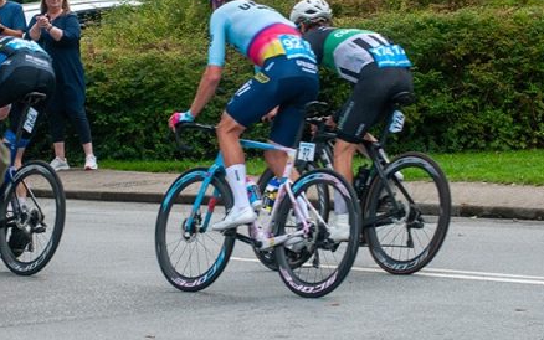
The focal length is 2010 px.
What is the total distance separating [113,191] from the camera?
1961cm

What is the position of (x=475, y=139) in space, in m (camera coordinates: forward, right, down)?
(22.47, 2.26, -0.34)

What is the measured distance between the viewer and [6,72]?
1392 centimetres

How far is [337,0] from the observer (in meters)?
24.3

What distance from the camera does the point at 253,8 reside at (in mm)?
12312

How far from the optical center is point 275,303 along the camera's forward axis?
11954 mm

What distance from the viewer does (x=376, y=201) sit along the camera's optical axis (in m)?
12.8

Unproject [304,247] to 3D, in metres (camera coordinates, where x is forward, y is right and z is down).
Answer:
(11.96, 0.19, 0.46)

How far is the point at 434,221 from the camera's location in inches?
529

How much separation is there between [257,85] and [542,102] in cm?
1069

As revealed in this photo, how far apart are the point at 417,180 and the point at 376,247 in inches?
24.2

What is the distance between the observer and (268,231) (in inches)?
477

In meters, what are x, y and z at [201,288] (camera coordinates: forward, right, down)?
(12.57, -0.44, 0.74)

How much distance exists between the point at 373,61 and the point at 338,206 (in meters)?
1.29

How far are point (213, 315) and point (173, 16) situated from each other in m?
12.9

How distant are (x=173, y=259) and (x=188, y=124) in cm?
90

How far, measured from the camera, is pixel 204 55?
74.2ft
